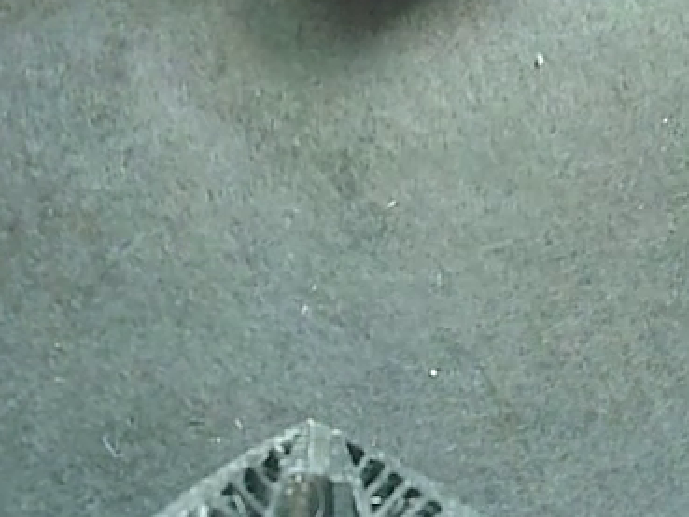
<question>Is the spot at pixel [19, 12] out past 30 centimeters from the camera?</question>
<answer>No</answer>
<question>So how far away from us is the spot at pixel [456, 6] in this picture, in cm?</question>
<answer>20.1</answer>
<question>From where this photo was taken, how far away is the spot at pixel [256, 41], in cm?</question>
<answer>18.8</answer>
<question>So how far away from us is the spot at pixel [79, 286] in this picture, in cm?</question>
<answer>16.2</answer>
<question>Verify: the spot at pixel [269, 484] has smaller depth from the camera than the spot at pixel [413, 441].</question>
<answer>Yes</answer>
